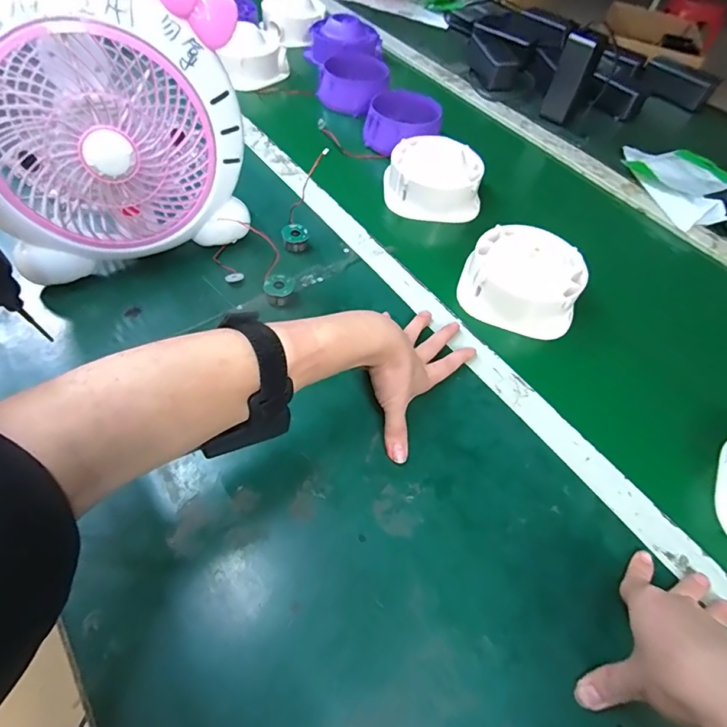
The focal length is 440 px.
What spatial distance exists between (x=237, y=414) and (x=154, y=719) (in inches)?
7.87

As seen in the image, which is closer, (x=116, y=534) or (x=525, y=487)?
(x=116, y=534)

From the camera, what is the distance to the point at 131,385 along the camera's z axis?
0.23 metres

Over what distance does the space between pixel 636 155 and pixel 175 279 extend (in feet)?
2.40

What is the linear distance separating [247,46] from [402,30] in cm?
42.8

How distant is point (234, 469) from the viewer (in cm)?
37.7

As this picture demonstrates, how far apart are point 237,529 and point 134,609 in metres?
0.09

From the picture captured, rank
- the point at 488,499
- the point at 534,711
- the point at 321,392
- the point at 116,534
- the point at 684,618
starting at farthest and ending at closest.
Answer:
the point at 321,392 > the point at 488,499 > the point at 116,534 > the point at 534,711 > the point at 684,618

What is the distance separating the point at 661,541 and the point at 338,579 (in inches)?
10.82

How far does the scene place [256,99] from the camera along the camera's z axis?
2.520 feet

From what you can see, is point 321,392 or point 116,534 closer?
point 116,534

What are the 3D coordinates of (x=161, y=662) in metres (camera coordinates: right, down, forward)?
(-0.137, 0.202, 0.300)

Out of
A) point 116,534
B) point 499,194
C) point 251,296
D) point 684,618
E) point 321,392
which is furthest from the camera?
point 499,194

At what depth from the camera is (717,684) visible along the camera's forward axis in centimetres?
22.6

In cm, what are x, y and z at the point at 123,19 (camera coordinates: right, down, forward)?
(-19.1, -27.3, 35.2)

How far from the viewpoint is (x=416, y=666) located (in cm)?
30.7

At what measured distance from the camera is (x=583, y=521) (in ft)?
1.24

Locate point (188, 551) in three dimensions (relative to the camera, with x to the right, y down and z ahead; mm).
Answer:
(-134, 144, 340)

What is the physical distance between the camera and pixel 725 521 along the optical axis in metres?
0.41

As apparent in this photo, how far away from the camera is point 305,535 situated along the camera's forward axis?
35.6cm

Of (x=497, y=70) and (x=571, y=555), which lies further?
(x=497, y=70)

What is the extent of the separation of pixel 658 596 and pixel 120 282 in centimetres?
56.5

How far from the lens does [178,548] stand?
34.0cm
